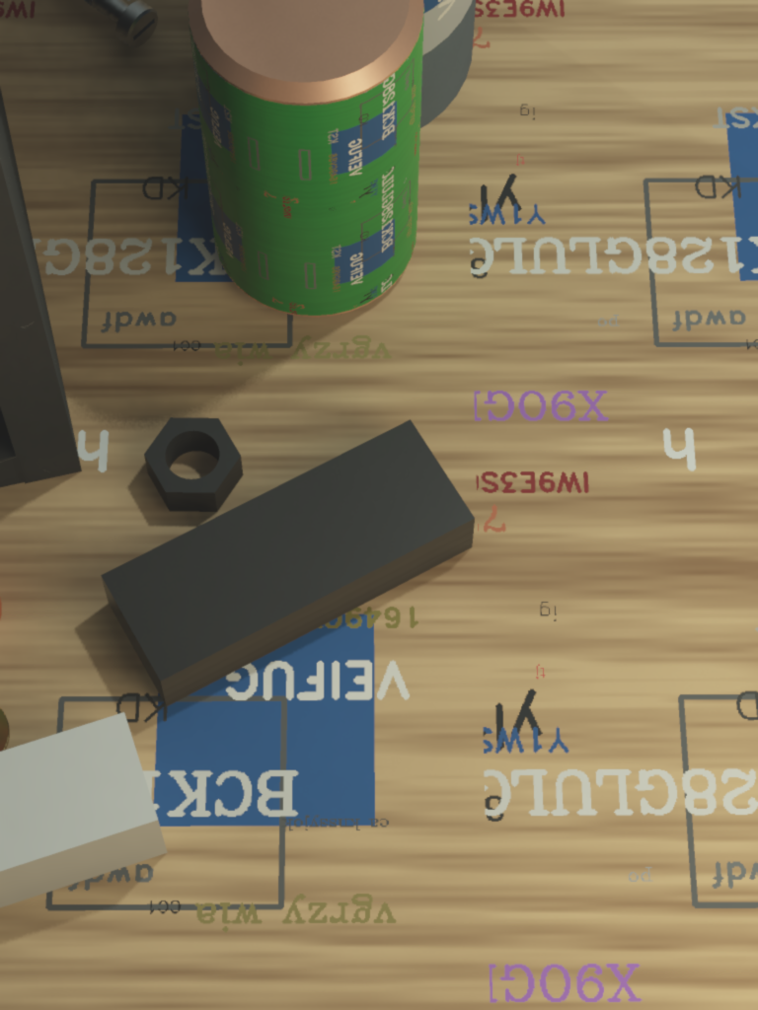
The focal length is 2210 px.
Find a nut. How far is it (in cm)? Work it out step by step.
Position in the image: (187, 441)
Edge pixels: (146, 464), (241, 464)
Apparent size = 241 - 146 = 95 px
True size ~ 2.9 cm
Distance = focal length * true size / apparent size = 2210 * 2.9 / 95 = 67.5 cm
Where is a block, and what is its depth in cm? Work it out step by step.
Position in the image: (288, 561)
Edge pixels: (130, 642), (448, 477)
Apparent size = sqrt((448 - 130)**2 + (642 - 477)**2) = 358 px
True size ~ 10.7 cm
Distance = focal length * true size / apparent size = 2210 * 10.7 / 358 = 66.1 cm
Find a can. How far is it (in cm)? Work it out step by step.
Position in the image: (311, 145)
Edge pixels: (204, 158), (418, 158)
Apparent size = 418 - 204 = 214 px
True size ~ 6.4 cm
Distance = focal length * true size / apparent size = 2210 * 6.4 / 214 = 66.1 cm
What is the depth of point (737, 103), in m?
0.748
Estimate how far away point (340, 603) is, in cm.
65.6
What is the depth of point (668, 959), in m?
0.620
